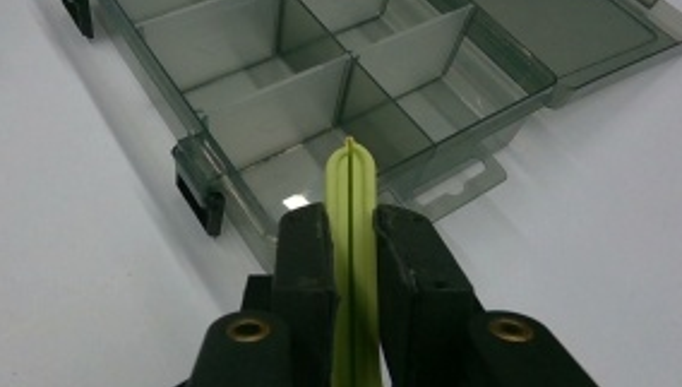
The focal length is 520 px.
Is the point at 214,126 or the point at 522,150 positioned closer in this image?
the point at 214,126

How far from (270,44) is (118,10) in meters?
0.068

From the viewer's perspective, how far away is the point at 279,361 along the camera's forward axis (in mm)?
61

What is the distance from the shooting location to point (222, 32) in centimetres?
21.3

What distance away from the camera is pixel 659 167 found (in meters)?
0.247

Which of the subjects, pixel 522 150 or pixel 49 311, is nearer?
pixel 49 311

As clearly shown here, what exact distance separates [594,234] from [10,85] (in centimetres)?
25.2

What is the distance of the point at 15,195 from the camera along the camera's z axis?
18.7cm

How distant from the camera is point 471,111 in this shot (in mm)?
246

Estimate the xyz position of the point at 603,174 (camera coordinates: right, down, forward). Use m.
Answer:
(0.116, -0.008, 0.239)

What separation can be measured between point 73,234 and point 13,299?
0.029m

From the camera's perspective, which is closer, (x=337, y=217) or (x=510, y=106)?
(x=337, y=217)

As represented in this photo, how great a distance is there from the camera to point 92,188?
0.637ft

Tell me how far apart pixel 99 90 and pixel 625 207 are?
0.758 feet

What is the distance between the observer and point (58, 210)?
18.7cm

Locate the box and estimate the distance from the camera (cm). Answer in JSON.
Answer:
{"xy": [279, 63], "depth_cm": 24.3}

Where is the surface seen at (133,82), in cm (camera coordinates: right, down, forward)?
(-9.1, -4.8, 22.5)

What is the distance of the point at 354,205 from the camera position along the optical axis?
9.2 cm
